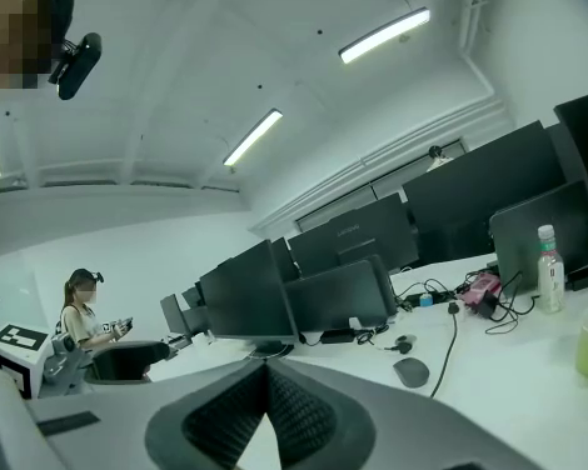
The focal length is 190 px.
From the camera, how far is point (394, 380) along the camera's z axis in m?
0.34

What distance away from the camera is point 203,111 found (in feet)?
7.84

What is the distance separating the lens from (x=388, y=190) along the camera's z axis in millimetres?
3549

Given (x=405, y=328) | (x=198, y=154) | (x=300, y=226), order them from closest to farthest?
(x=405, y=328), (x=198, y=154), (x=300, y=226)

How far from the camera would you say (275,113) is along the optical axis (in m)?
2.32

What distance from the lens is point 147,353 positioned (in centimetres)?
16.2

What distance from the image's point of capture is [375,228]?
82.7 cm

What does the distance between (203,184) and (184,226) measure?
113.9 centimetres

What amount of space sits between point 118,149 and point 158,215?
1269mm

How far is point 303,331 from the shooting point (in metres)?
0.81

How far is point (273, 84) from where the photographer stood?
246.2 centimetres

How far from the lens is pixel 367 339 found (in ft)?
1.84

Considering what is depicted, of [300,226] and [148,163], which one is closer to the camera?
[148,163]

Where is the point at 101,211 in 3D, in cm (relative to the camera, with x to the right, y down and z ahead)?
(-290.4, -46.7, 206.1)

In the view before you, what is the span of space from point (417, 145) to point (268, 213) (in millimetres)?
3163

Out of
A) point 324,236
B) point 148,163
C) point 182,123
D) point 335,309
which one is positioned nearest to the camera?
point 335,309

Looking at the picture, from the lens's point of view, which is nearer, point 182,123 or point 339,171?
point 182,123

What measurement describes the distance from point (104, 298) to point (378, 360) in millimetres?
2978

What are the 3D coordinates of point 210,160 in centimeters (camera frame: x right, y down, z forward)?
(-159.2, -150.8, 343.1)

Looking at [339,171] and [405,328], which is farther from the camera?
[339,171]

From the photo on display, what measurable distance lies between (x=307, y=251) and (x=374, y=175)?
126.94 inches

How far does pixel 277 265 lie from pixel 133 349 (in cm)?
43.4

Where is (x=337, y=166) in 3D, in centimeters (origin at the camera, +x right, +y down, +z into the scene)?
(79.0, -123.9, 339.9)
